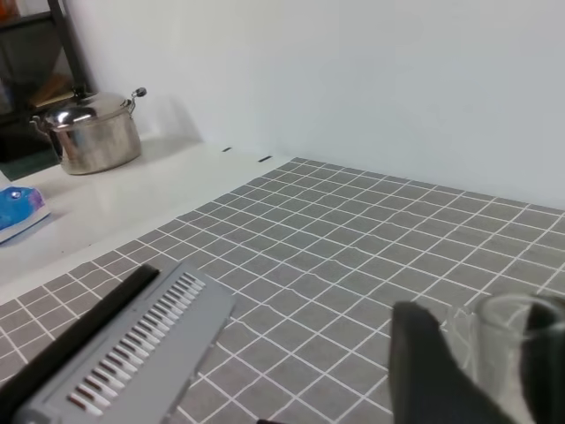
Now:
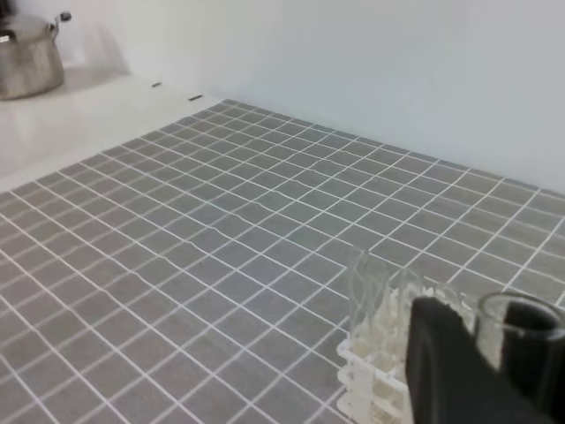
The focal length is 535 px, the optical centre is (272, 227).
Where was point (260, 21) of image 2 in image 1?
[326, 79]
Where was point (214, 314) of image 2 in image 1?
[297, 383]
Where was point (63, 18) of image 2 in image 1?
[138, 94]
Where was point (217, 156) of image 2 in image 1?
[290, 215]
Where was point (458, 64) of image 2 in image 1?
[542, 103]
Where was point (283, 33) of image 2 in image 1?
[350, 88]
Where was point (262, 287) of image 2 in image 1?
[347, 352]
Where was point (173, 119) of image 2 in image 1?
[244, 181]
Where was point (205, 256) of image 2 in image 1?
[283, 319]
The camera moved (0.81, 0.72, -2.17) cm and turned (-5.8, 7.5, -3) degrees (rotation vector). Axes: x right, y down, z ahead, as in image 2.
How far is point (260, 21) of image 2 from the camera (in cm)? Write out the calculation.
Same point in image 1: (326, 79)
Lens distortion: small
Corrected for the turn = (326, 79) rotated by (5.8, -7.5, 3) degrees = (266, 21)
Disparity in x = 266 - 260 = 6 px, too small to triangulate
Estimated depth ≈ 90.1 cm
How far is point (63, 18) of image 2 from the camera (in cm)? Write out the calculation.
Same point in image 1: (138, 94)
Lens distortion: small
Corrected for the turn = (138, 94) rotated by (5.8, -7.5, 3) degrees = (64, 18)
Disparity in x = 64 - 63 = 1 px, too small to triangulate
Estimated depth ≈ 129.3 cm
